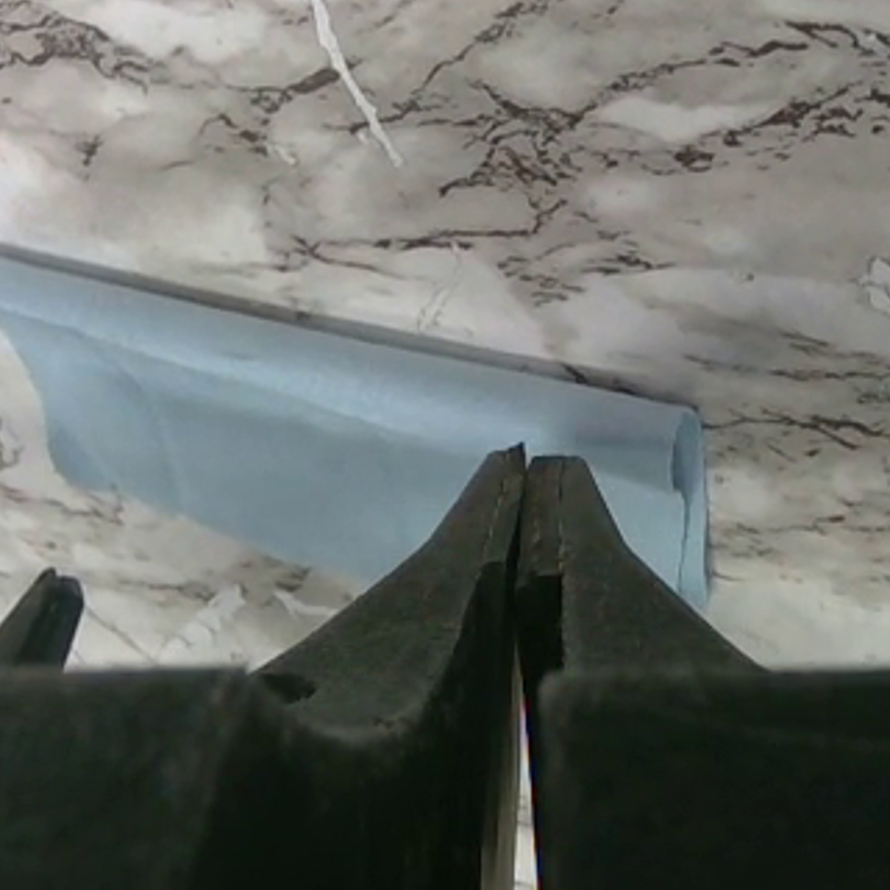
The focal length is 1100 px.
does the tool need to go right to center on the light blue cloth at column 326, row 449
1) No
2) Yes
1
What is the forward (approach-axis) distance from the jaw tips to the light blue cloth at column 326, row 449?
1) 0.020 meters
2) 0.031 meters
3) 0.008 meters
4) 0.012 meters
2
